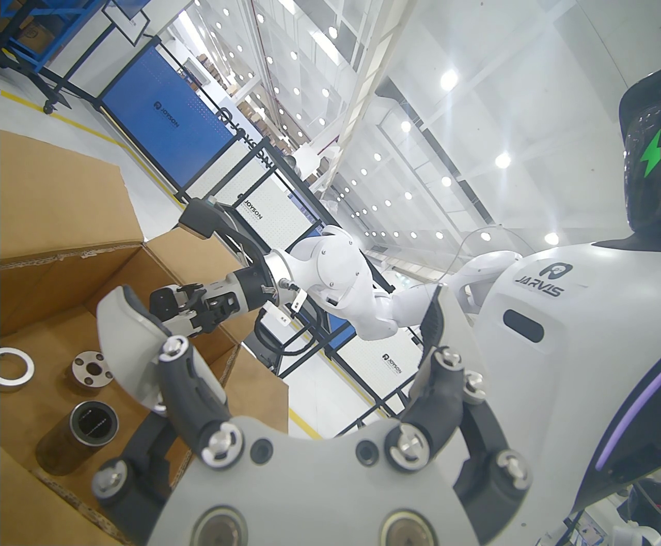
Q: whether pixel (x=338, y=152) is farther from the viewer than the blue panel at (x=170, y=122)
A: Yes
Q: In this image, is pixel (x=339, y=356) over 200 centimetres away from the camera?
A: Yes
